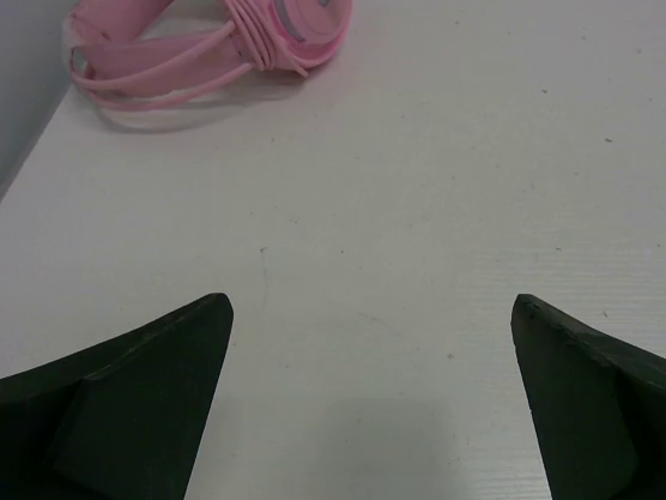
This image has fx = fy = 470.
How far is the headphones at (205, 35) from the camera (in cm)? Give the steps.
Physical size: about 19.7 cm
Edge pixels: (64, 35), (344, 35)
Apparent size = 344 - 64 = 280 px
Distance = focal length * physical size / apparent size = 470 * 19.7 / 280 = 33.1 cm
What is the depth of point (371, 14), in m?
0.41
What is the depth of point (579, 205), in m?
0.28
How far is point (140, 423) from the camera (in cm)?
9.8
